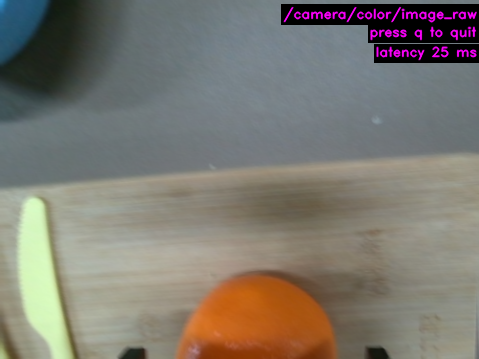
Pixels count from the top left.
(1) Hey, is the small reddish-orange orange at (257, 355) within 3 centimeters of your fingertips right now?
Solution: yes
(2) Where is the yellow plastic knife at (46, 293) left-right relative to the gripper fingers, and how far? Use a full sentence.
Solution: The horizontal offset in the image from the tool tip to the yellow plastic knife at (46, 293) is 11.6 centimeters to the left.
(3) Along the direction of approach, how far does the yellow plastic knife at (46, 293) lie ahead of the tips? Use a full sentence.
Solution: Along the tool axis, the yellow plastic knife at (46, 293) sits beyond the tool tip by 3.5 centimeters.
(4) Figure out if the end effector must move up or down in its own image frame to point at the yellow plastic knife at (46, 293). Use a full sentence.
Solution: For the jaws to point directly at the yellow plastic knife at (46, 293), the camera frame direction is up.
